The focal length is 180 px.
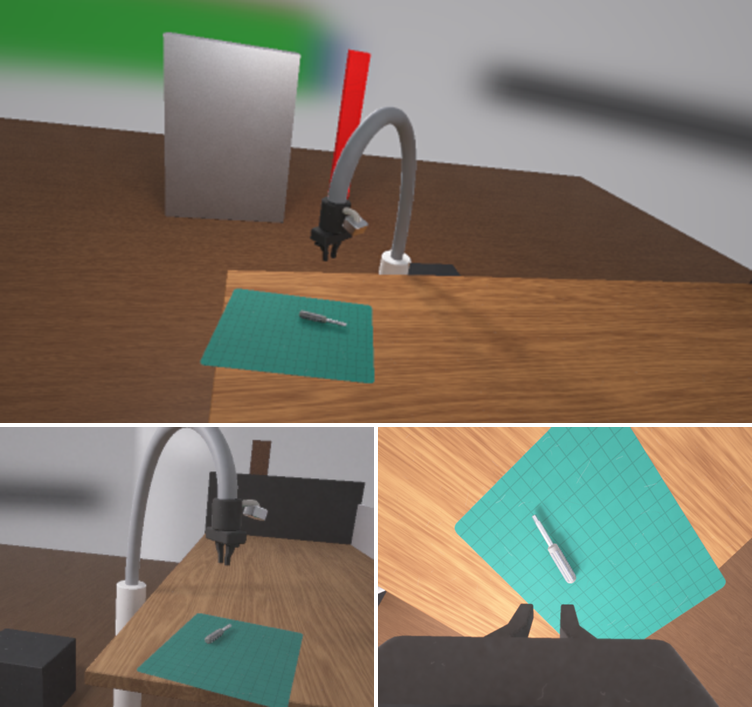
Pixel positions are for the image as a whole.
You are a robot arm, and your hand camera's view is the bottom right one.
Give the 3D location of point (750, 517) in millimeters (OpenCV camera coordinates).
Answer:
(277, -75, 268)

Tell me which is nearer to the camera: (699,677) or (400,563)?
(400,563)

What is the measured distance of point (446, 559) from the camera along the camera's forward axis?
27.9cm

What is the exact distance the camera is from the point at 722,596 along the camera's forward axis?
4.181ft

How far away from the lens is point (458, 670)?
4.3 centimetres

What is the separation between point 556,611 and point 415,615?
145.9 cm

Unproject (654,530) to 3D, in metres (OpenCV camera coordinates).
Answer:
(0.135, -0.055, 0.271)

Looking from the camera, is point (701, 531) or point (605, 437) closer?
point (605, 437)

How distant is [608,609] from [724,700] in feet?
6.978

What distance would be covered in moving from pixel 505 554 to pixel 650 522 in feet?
0.737

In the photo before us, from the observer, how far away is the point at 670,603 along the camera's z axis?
0.307 meters

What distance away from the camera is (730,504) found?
0.262m

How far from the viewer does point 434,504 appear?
25.6 cm

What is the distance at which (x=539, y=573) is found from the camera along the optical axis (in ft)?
0.944

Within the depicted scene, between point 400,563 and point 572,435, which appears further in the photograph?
point 400,563

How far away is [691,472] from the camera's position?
0.249m

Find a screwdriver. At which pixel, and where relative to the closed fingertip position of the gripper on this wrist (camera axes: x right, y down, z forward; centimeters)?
(556, 554), offset (-0.1, -4.8, 14.8)

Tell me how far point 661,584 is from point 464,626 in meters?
0.344
